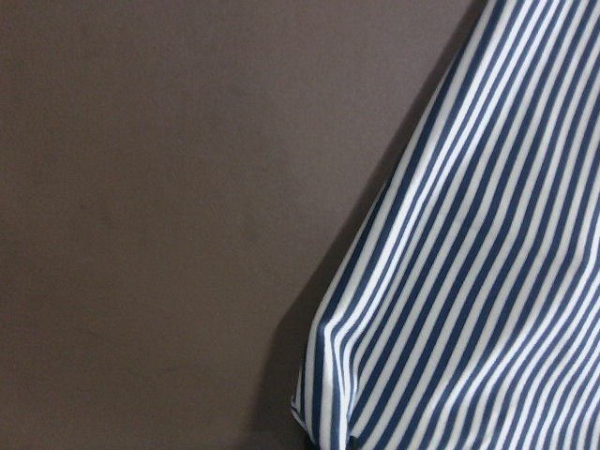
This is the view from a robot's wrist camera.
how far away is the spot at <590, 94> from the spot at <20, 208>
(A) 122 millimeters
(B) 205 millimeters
(B) 205 millimeters
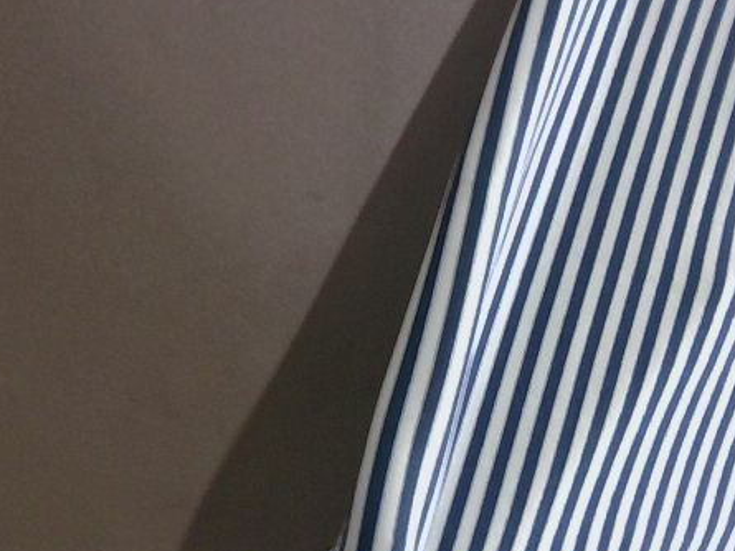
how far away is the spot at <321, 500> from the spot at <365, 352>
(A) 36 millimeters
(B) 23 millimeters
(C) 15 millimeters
(A) 36 millimeters
